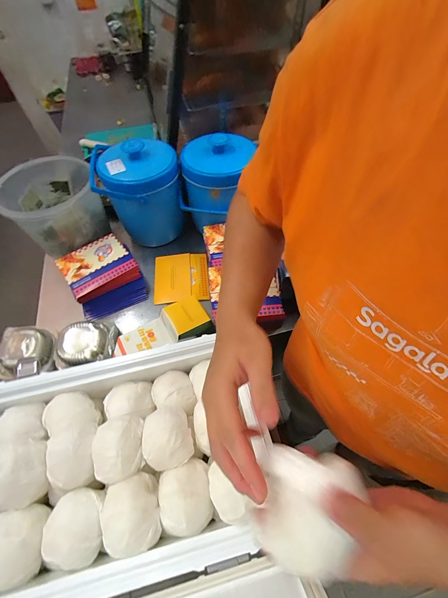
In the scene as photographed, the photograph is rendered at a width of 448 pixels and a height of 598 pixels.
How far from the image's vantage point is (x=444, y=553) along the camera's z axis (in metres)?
0.207

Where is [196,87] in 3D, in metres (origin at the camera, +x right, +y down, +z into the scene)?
(-0.078, -0.591, 0.755)

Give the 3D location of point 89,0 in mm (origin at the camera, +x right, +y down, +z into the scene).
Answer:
(-807, -1791, 1622)

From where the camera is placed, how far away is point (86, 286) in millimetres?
695

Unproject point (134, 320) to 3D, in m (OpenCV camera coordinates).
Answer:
(-0.245, 0.057, 0.738)

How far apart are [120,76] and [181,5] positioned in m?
1.379

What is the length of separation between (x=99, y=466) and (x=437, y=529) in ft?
1.338

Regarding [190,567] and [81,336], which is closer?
[190,567]

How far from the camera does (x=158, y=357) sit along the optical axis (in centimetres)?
50.6

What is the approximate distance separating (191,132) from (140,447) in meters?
0.853

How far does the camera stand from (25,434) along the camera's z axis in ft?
1.498

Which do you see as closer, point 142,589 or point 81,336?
point 142,589

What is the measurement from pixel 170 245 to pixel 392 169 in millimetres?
773

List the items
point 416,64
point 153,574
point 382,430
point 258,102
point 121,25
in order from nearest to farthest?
point 416,64 < point 382,430 < point 153,574 < point 258,102 < point 121,25

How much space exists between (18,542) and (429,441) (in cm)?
53.6

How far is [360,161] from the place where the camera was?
0.676ft

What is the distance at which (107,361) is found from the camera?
1.627ft

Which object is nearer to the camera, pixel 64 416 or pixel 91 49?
pixel 64 416

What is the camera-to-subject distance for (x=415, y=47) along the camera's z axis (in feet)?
0.556

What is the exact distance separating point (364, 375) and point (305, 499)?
13.1 centimetres

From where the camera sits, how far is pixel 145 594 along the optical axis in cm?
33.6

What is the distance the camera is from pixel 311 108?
0.731ft

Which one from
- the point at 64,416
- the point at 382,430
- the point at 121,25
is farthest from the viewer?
the point at 121,25
